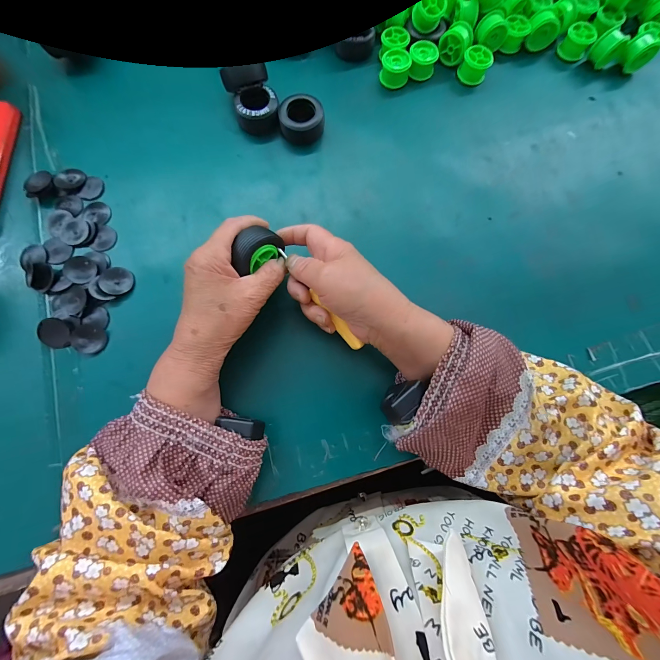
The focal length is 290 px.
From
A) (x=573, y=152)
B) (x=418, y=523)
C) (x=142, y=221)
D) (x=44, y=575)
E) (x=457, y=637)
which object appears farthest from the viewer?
(x=573, y=152)

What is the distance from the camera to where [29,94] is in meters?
0.347

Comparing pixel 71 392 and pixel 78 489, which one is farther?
pixel 71 392

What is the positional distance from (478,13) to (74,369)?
1.941 ft

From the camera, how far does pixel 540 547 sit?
179mm

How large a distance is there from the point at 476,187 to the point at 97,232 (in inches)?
16.01

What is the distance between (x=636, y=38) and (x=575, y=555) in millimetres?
568

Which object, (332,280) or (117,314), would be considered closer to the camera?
(332,280)

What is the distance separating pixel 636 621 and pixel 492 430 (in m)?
0.102

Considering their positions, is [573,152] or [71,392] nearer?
[71,392]

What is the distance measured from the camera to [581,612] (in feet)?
0.483

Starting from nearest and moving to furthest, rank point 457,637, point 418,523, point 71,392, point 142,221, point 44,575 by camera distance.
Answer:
point 457,637, point 44,575, point 418,523, point 71,392, point 142,221

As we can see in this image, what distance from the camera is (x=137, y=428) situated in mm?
200

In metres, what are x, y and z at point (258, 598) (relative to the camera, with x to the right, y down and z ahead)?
(-0.051, 0.191, 0.207)

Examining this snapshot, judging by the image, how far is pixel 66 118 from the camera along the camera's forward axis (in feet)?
1.121

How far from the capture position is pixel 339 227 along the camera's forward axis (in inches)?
12.15

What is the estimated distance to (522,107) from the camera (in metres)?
0.352

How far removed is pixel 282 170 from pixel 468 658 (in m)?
0.395

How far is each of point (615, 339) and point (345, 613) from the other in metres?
0.334

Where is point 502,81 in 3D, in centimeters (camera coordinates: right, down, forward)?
(21.7, -31.2, 36.5)

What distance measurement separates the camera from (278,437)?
0.847ft

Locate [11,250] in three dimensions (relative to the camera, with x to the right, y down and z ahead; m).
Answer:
(-0.323, -0.080, 0.295)

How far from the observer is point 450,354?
0.686ft
